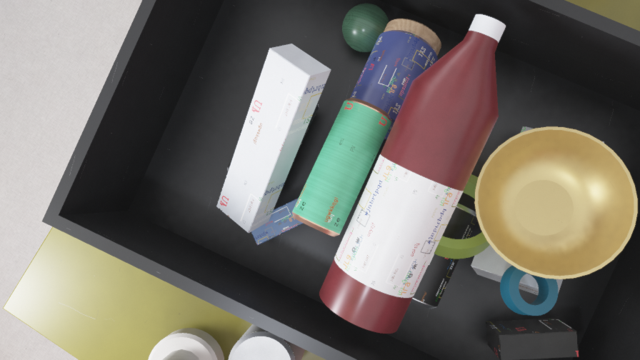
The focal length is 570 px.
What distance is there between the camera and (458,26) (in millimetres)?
676

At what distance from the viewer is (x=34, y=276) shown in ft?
2.417

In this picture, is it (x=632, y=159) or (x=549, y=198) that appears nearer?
(x=549, y=198)

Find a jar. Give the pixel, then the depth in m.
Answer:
[396, 65], 0.607 m

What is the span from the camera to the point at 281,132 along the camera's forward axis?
54.2cm

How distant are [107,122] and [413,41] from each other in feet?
1.088

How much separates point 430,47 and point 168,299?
1.460ft

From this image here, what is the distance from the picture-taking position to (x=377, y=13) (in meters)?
0.658

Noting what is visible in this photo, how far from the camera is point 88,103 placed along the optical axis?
4.991ft

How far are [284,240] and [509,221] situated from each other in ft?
0.894

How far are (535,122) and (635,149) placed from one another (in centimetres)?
12.2

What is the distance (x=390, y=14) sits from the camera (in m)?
0.708

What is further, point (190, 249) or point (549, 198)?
point (190, 249)

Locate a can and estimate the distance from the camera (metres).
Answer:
(342, 166), 0.549 metres

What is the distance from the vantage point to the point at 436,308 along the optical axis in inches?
27.29

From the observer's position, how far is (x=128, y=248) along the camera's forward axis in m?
0.554

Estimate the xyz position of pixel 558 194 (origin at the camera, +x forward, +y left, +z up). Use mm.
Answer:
(585, -247, -15)

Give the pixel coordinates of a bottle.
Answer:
[416, 183]

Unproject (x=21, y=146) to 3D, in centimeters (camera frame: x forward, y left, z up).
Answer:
(153.2, 80.9, 9.0)
